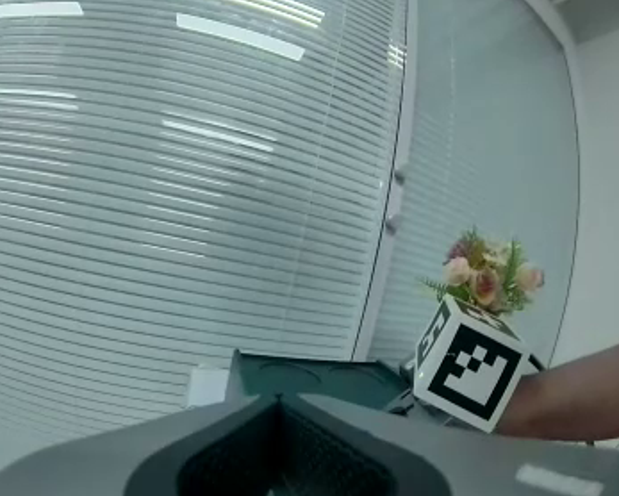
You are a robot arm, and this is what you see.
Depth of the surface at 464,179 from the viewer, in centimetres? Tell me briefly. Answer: The depth of the surface at 464,179 is 66.2 centimetres.
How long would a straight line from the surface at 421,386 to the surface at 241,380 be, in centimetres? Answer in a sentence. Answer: In the real scene, the surface at 421,386 and the surface at 241,380 are separated by 20.0 centimetres, point to point.
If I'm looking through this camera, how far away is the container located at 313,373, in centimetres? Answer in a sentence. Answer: Measured from the camera, the container located at 313,373 is 34.1 centimetres away.
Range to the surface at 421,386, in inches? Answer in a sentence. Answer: From where the picture was taken, the surface at 421,386 is about 6.5 inches away.
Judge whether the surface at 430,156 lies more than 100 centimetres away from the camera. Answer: No.
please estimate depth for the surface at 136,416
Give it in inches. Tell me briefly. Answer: The depth of the surface at 136,416 is 15.6 inches.
